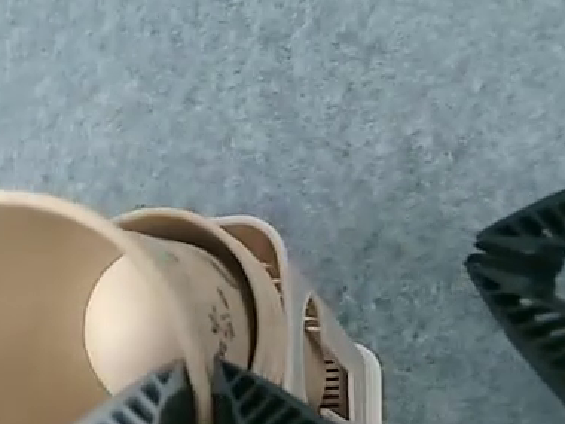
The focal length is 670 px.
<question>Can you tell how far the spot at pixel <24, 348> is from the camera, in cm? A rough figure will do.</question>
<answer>16 cm or so.</answer>
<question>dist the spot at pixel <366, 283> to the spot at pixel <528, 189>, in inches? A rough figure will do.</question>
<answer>3 in or so.</answer>
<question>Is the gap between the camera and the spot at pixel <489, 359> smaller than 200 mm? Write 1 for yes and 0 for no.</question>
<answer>0</answer>
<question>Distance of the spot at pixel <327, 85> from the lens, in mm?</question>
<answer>Depth: 361 mm.</answer>
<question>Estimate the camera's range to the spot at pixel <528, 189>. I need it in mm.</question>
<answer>Roughly 322 mm.</answer>
